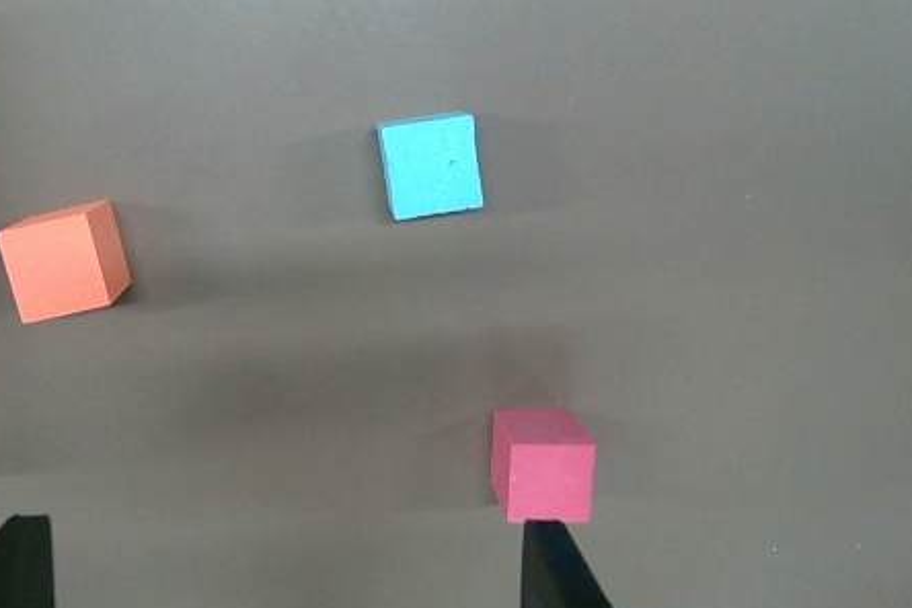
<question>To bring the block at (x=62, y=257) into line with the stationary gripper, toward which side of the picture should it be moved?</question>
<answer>right</answer>
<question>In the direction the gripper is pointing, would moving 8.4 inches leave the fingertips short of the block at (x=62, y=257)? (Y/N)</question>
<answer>Y</answer>
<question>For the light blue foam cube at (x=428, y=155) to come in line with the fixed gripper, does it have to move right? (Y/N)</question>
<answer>N</answer>
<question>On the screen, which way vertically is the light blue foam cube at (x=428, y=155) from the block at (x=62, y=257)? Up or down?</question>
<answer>up</answer>
